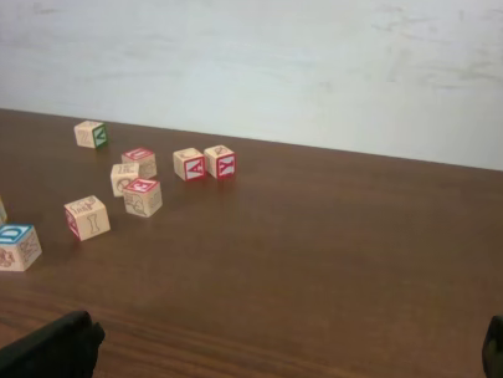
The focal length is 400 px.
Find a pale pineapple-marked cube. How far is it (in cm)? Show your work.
Position in the image: (188, 157)
Edges: (188, 148), (188, 179)
Size in the image = 179 - 148 = 31 px
Actual size ≈ 4.0 cm
Depth = focal length * actual size / size in the image = 400 * 4.0 / 31 = 51.6 cm
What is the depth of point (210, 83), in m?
0.627
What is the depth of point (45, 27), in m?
0.639
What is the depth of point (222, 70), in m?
0.614
